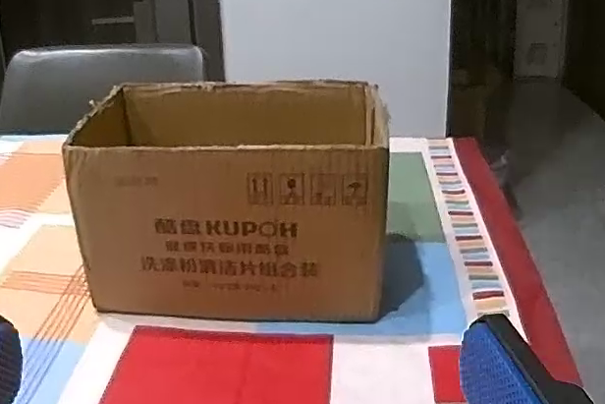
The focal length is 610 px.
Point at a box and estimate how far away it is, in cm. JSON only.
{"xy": [232, 202], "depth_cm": 42.3}
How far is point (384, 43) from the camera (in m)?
1.53
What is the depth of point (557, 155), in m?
2.39
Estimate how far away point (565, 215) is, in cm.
192.8
